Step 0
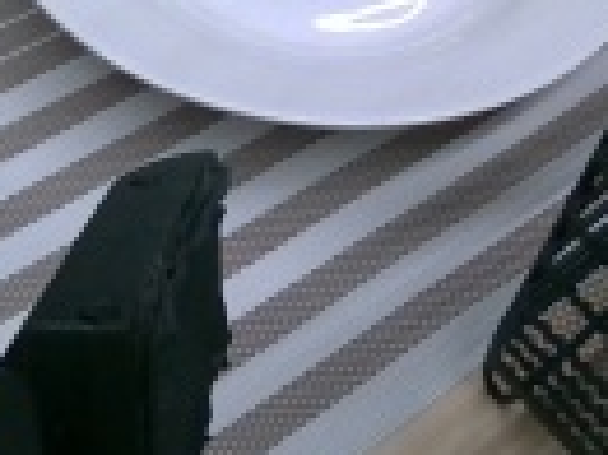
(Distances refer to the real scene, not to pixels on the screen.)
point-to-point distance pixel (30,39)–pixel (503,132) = 150mm.
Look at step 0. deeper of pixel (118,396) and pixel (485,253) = Pixel (485,253).
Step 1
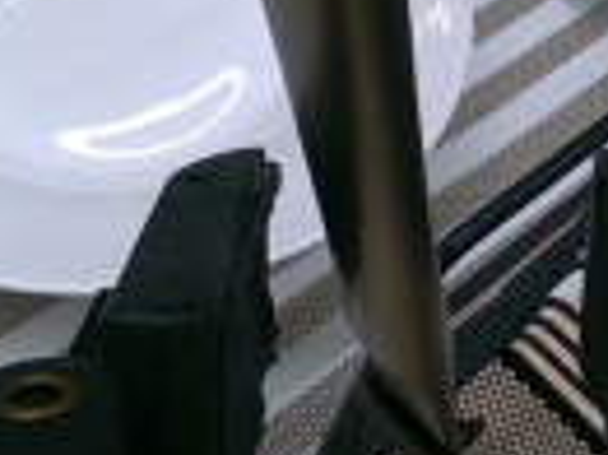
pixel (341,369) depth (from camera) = 262mm.
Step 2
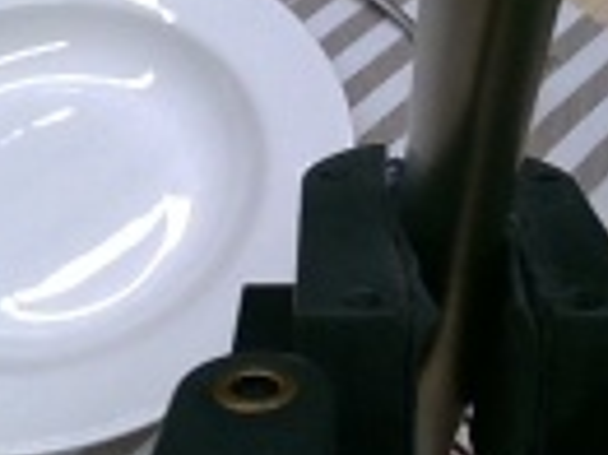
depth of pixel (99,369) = 299mm.
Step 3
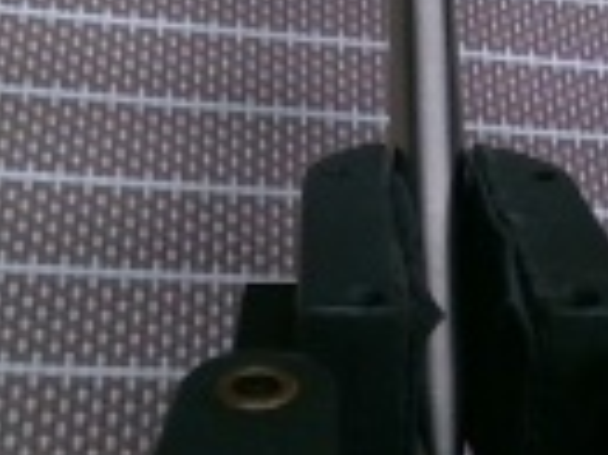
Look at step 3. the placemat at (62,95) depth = 137mm.
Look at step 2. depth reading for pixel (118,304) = 332mm.
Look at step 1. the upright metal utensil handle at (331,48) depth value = 68mm.
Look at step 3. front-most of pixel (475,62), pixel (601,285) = Pixel (601,285).
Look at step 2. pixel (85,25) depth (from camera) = 384mm.
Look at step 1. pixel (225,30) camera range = 307mm.
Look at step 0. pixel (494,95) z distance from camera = 268mm.
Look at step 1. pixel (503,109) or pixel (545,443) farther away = Pixel (503,109).
